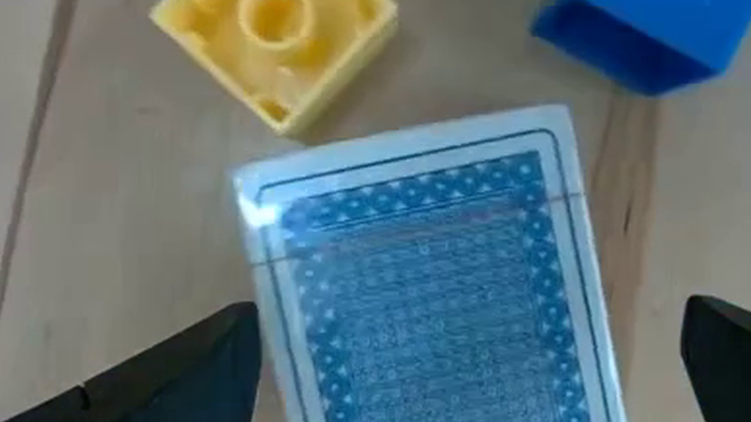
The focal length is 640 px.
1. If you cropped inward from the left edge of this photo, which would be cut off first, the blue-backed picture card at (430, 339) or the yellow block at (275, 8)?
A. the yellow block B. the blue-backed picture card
A.
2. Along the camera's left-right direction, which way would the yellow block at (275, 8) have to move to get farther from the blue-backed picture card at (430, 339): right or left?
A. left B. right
A.
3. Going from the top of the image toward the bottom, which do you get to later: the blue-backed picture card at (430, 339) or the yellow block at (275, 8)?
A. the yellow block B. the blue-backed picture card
B.
